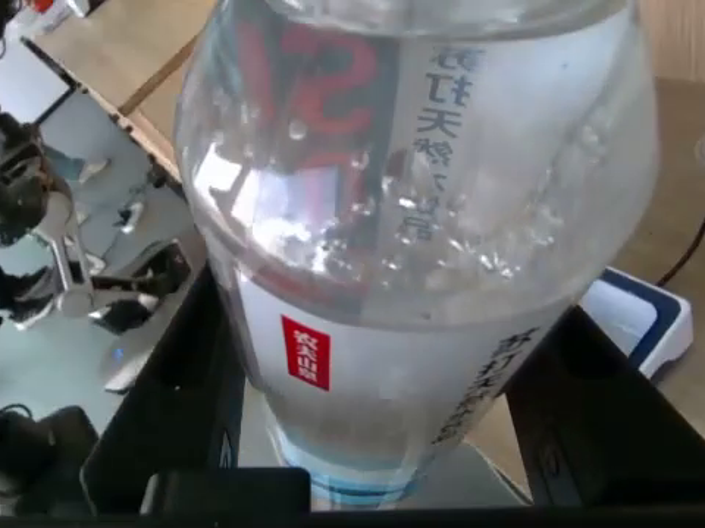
Which sits in front relative to the camera, the spot at 683,60 or the spot at 498,442? Reply in plain English.
In this photo, of the spot at 683,60 and the spot at 498,442, the one closer to the camera is the spot at 498,442.
Which sits in front relative to the camera, the spot at 165,129 or the spot at 704,121? Reply in plain English.
In this photo, of the spot at 165,129 and the spot at 704,121, the one closer to the camera is the spot at 704,121.
Which sits in front relative to the camera, the spot at 630,295 or the spot at 666,188? Reply in plain English.
In this photo, of the spot at 630,295 and the spot at 666,188, the one closer to the camera is the spot at 630,295.
Checking: how far is the spot at 676,31 from my camera right now (cm)? Reply in plain English.
The z-distance from the camera to the spot at 676,31 is 51.5 cm.
Please compute the straight-line distance between the spot at 683,60 and the spot at 498,442. (Unit: cm) Reply in plain English.
The 3D distance between the spot at 683,60 and the spot at 498,442 comes to 44.8 cm.
